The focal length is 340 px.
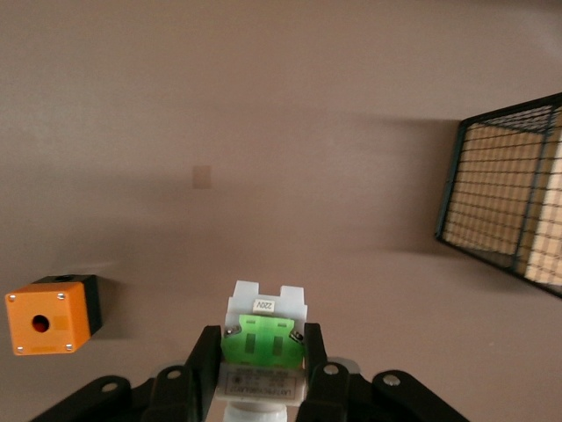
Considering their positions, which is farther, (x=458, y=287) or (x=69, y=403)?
(x=458, y=287)

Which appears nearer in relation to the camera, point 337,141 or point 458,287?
point 337,141

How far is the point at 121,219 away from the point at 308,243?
0.246 metres

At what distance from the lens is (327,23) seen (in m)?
0.408

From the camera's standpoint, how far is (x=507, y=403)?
48.4cm

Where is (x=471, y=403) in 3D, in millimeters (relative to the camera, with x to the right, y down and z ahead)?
(270, 272, 484)

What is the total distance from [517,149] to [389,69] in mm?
177

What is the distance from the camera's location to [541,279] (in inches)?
10.97

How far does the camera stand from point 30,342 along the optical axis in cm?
39.7

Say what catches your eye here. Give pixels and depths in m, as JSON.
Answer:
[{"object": "orange box", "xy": [49, 316], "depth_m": 0.393}]

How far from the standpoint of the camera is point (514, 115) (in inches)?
15.13

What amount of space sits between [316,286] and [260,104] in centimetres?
24.6

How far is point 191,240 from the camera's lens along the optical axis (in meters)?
0.445

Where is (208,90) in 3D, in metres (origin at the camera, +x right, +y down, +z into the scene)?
(-0.093, -0.153, 0.418)

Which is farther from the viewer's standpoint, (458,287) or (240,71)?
(458,287)

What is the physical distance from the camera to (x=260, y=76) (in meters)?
0.416

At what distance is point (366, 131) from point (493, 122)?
0.150 metres

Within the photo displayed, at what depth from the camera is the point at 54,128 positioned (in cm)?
42.3
